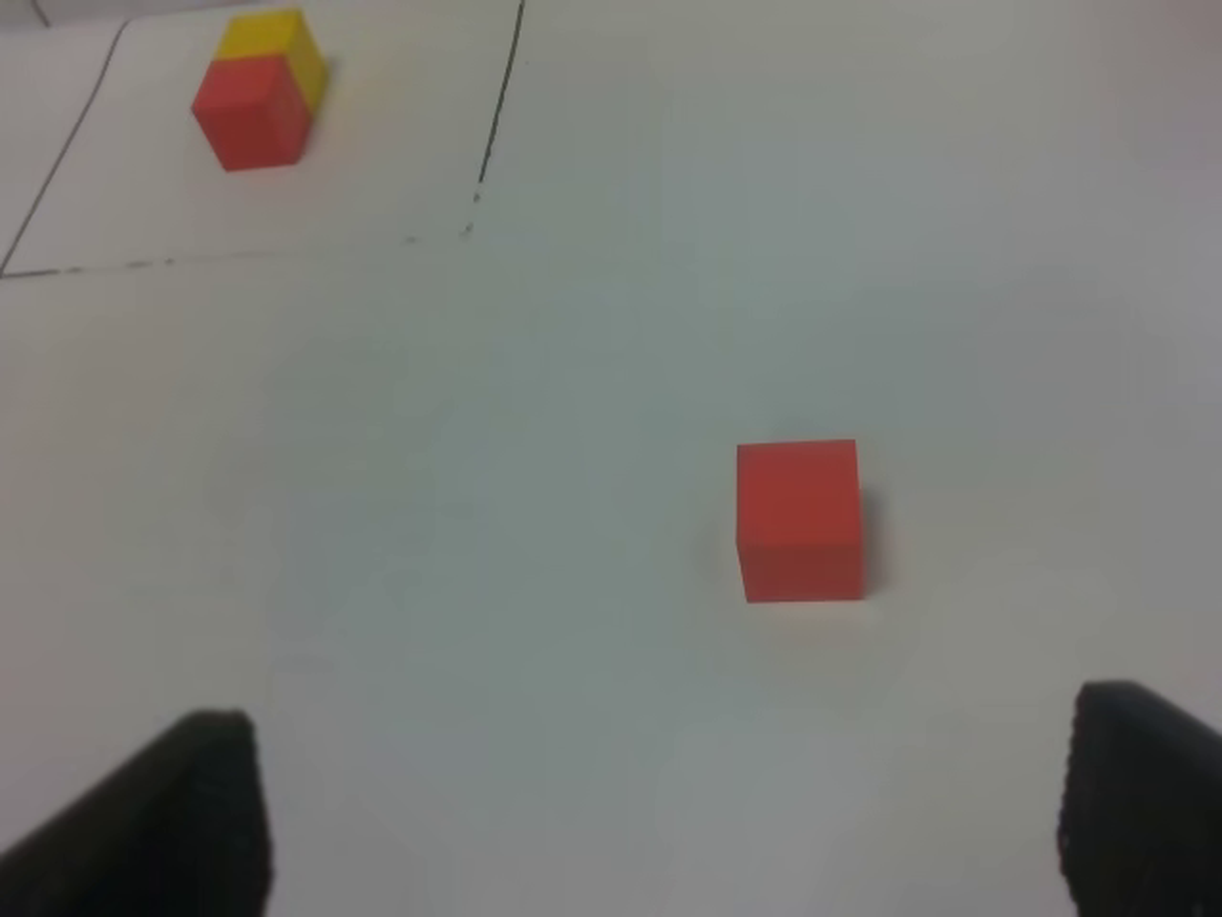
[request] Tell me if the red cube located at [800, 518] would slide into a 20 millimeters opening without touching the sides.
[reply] no
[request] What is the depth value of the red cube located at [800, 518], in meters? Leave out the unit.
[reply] 0.373
